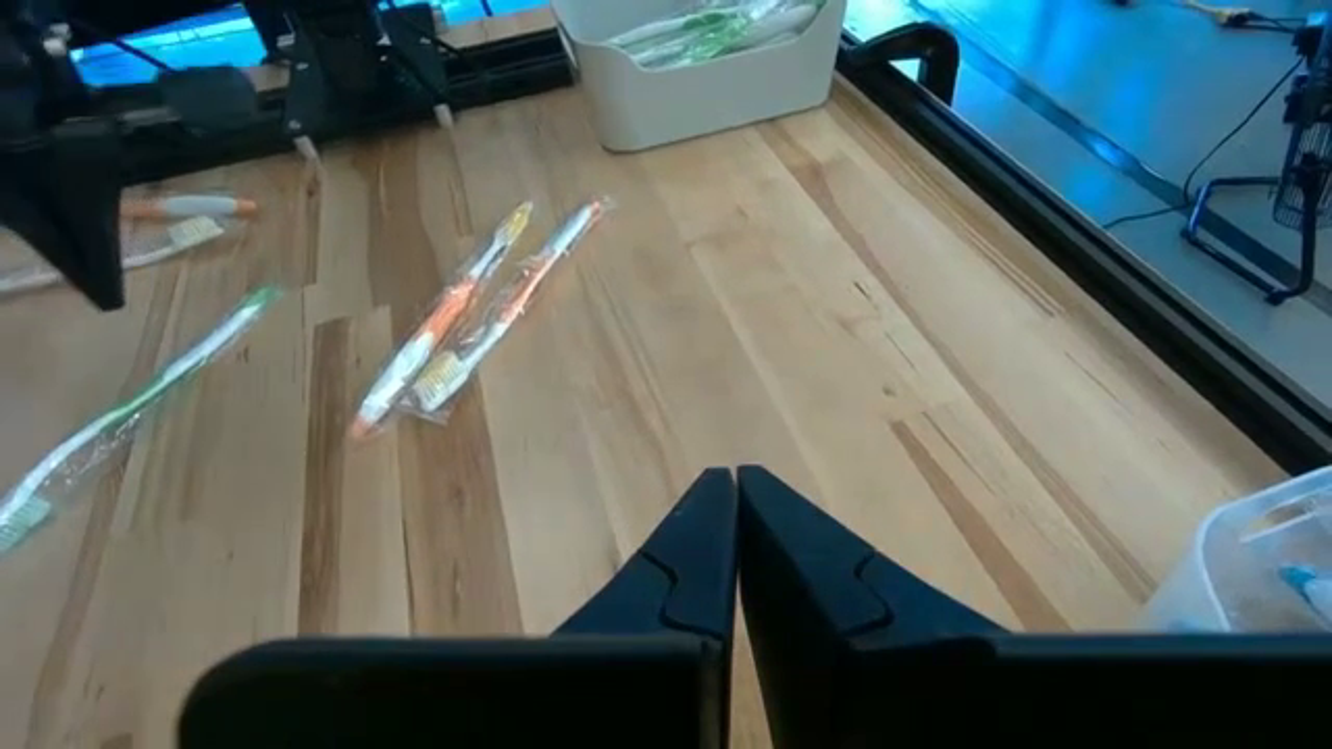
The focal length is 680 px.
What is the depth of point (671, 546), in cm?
7.5
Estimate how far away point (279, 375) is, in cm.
36.4
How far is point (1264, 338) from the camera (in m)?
1.40
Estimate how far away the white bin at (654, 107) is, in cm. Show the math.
Actual span ≈ 18.1 cm
Opposite edges: (579, 75), (831, 75)
Span in pixels = 831 - 579 = 252 px
Depth = focal length × actual span / span in pixels = 680 × 18.1 / 252 = 48.8 cm
